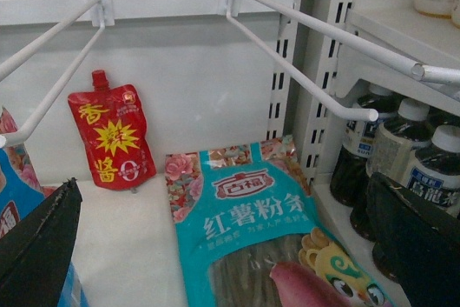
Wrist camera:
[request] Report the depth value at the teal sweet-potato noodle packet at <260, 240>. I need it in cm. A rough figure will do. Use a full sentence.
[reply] The distance between the lens and the teal sweet-potato noodle packet at <260, 240> is 37 centimeters.
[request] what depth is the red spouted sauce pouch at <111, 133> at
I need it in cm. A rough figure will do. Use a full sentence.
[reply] The photo places the red spouted sauce pouch at <111, 133> at a depth of 48 centimeters.
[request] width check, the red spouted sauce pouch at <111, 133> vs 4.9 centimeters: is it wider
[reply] yes
